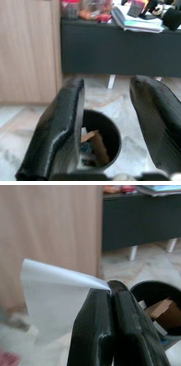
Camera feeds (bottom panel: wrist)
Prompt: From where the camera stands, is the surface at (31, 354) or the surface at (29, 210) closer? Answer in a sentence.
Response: The surface at (29, 210) is nearer.

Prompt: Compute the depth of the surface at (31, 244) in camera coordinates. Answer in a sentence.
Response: It's 623 millimetres away.

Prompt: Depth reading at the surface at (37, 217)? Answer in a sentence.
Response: I'd say 564 millimetres.

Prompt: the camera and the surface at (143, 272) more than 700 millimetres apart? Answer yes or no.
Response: Yes.

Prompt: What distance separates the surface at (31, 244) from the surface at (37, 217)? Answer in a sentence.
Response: I'd say 113 millimetres.

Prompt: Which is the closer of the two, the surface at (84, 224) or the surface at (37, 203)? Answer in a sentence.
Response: That's the surface at (37, 203).

